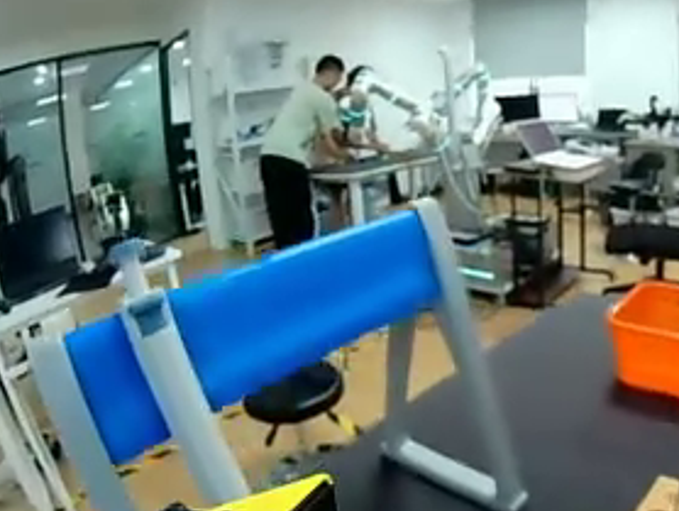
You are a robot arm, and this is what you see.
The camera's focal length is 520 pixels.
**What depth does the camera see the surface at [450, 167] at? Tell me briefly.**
Somewhere near 299 cm.

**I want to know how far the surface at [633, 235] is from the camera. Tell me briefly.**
The surface at [633, 235] sits about 220 cm away.

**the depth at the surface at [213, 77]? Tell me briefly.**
The depth is 458 cm.

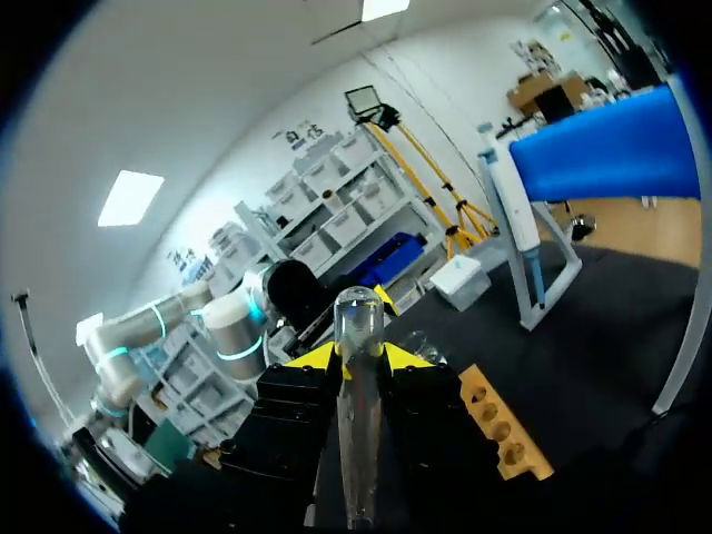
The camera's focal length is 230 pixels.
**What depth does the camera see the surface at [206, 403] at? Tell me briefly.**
Somewhere near 207 cm.

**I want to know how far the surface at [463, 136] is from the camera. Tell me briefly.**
The surface at [463, 136] sits about 219 cm away.

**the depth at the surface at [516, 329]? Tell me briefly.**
The depth is 32 cm.

